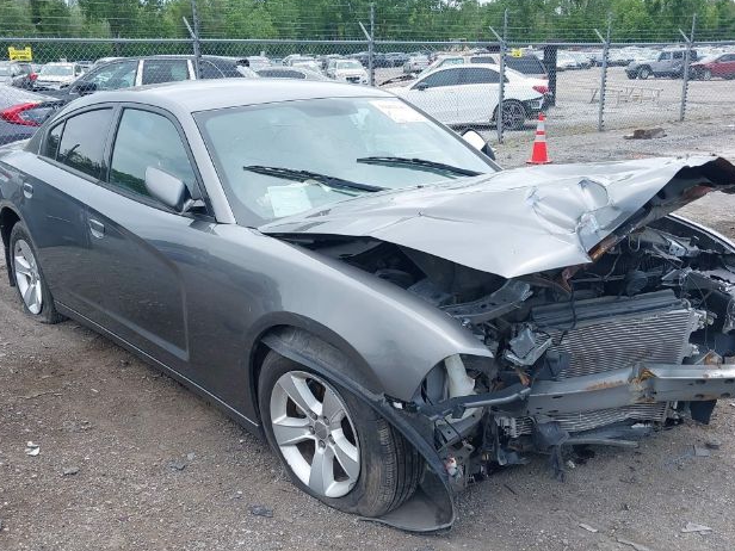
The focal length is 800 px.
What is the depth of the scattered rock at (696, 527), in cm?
320.9
